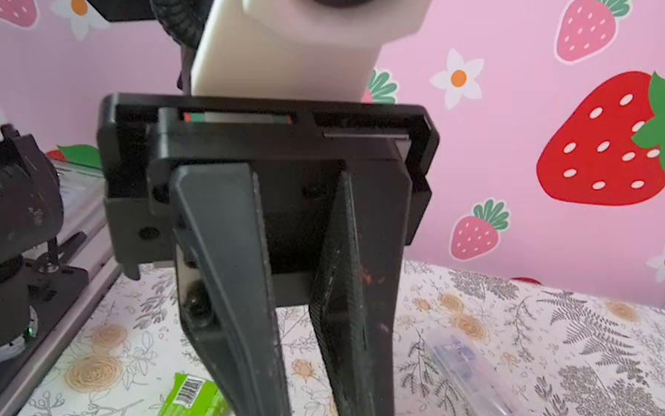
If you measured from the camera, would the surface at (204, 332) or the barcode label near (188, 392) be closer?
Pretty sure it's the surface at (204, 332).
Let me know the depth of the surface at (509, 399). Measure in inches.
About 16.7 inches from the camera.
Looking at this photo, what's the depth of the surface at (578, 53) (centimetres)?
The camera is 58.6 centimetres from the surface at (578, 53).
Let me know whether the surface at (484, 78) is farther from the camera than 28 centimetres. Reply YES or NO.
YES
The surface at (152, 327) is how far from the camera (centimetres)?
I'd say 44.5 centimetres.
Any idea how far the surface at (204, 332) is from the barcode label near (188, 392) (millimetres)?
roughly 245 millimetres
